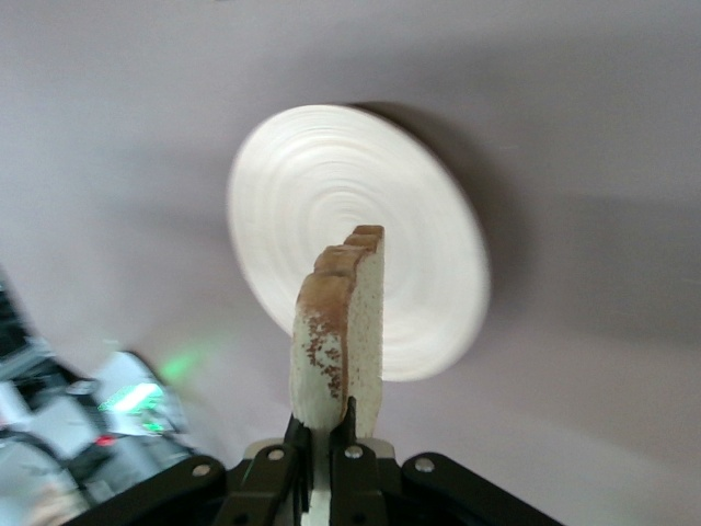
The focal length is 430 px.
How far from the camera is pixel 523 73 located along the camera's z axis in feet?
1.028

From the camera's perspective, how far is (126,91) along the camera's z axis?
0.578m

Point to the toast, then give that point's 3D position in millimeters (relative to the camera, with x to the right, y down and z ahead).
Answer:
(342, 329), at (-3, 20, 132)

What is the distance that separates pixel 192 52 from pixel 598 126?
42.8 cm

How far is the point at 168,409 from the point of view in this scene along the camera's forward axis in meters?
1.027

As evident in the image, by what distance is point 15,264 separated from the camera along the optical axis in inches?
47.78

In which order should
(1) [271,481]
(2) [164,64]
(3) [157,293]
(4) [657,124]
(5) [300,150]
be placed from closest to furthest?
(1) [271,481] → (4) [657,124] → (5) [300,150] → (2) [164,64] → (3) [157,293]

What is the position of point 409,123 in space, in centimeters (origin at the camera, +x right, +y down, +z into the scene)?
(5.0, -12.7, 38.0)

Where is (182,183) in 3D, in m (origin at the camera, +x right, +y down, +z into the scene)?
(-0.243, -0.115, 0.600)

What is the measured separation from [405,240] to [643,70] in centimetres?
21.5

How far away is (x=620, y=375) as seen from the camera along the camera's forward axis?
374 millimetres

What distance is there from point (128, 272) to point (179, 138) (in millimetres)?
382

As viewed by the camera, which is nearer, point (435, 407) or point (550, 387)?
point (550, 387)

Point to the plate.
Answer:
(312, 197)

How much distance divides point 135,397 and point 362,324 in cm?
104.3

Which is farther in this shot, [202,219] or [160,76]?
[202,219]

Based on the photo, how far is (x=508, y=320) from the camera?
1.353 feet

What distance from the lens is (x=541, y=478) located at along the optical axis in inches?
18.83

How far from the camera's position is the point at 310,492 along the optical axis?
13.0 cm
